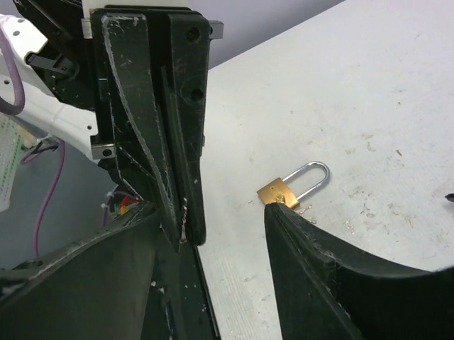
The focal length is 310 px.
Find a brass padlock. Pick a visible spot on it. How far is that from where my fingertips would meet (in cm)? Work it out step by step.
Where the fingertips would meet: pixel (210, 207), depth ≈ 14.9 cm
Brass padlock: pixel (274, 193), depth ≈ 48.8 cm
Ahead = object depth - fingertip depth = 48.8 - 14.9 = 33.9 cm
Right of the fingertips ≈ 9.5 cm
Down from the fingertips ≈ 1.9 cm
Total distance = √(ahead² + right² + down²) = √(33.9² + 9.5² + 1.9²) = 35.3 cm
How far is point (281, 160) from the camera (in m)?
0.530
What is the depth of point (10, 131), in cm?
76.1
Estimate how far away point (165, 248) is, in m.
0.517
